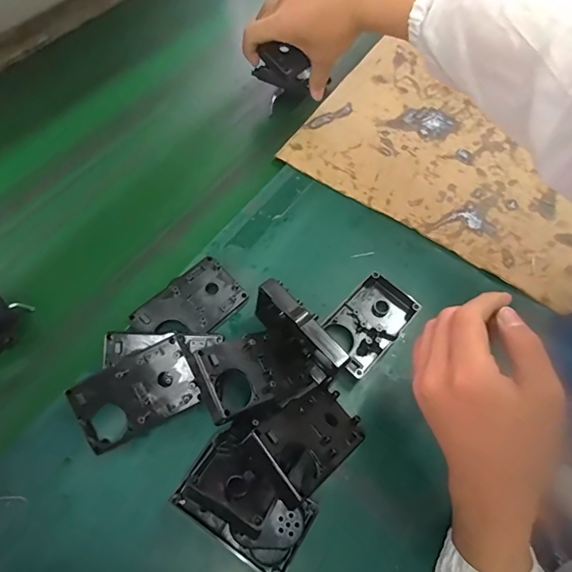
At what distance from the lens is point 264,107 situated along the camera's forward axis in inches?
22.28

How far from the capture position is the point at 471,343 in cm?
26.7

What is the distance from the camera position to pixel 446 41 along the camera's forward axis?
36.7 centimetres

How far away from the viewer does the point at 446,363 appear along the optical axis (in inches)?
10.64

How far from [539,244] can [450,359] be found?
304mm

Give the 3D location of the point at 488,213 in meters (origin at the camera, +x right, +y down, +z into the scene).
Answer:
(0.242, -0.087, 0.503)

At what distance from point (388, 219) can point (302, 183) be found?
0.361 ft

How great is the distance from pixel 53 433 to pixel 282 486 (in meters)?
0.209

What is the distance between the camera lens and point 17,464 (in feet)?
1.097

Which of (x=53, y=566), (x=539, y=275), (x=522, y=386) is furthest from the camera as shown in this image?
(x=539, y=275)

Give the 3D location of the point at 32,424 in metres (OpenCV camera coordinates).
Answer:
(-0.217, 0.119, 0.360)

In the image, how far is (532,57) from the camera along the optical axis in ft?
1.077

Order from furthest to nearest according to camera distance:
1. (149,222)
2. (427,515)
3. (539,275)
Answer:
1. (149,222)
2. (539,275)
3. (427,515)

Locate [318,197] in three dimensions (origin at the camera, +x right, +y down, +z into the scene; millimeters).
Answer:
(38, -104, 494)

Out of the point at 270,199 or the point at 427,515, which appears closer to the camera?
the point at 427,515

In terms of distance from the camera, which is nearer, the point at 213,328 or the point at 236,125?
the point at 213,328

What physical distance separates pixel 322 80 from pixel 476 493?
46.2 cm

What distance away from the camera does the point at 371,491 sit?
1.177 feet

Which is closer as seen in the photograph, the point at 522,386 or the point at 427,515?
the point at 522,386

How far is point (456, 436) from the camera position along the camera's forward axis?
0.937 ft

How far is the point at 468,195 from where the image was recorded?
513mm

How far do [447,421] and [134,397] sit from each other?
0.238 metres

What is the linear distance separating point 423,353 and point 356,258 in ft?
0.584
